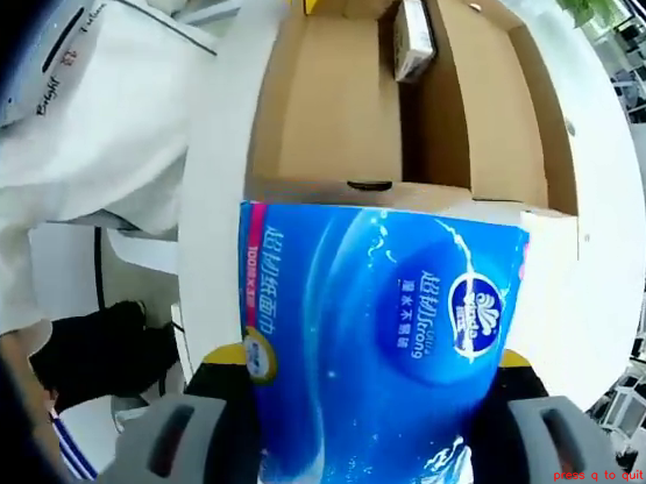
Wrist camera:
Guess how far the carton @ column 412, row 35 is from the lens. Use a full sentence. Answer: Seen from the camera, the carton @ column 412, row 35 lies at a depth of 17 cm.
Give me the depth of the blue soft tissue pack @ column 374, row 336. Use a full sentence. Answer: The blue soft tissue pack @ column 374, row 336 is at a depth of 6 cm.
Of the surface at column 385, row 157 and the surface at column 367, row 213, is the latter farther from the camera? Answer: no
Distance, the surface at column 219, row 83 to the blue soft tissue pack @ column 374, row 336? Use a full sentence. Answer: Measured point to point, the surface at column 219, row 83 and the blue soft tissue pack @ column 374, row 336 are 33 cm apart.
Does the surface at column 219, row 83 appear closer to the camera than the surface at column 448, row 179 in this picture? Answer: no
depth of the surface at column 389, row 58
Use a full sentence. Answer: The distance between the lens and the surface at column 389, row 58 is 24 cm.
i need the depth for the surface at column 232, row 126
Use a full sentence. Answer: From where the picture was taken, the surface at column 232, row 126 is about 24 cm away.
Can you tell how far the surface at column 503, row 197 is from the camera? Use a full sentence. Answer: Along the camera's viewing axis, the surface at column 503, row 197 is 15 cm out.
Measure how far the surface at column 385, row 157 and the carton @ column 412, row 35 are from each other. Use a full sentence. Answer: Measured point to point, the surface at column 385, row 157 and the carton @ column 412, row 35 are 14 cm apart.
